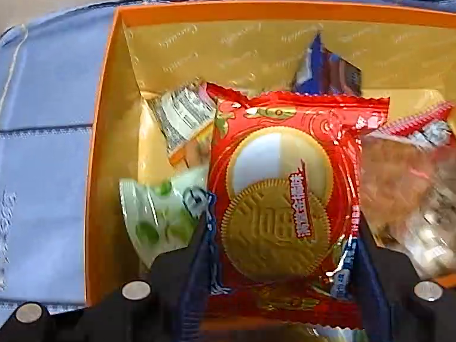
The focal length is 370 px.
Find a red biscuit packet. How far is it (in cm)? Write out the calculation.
Location: (285, 185)
Edges: (277, 320), (298, 93)
Size in pixels = sqrt((298 - 277)^2 + (320 - 93)^2) = 228 px
True size ≈ 6.9 cm
Depth = focal length * true size / size in pixels = 370 * 6.9 / 228 = 11.2 cm
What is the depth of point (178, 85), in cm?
32.4
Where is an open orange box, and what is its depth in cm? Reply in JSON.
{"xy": [303, 8], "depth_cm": 27.5}
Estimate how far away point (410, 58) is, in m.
0.344
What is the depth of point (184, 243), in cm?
22.4
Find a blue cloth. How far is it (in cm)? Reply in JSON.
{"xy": [28, 155], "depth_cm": 29.1}
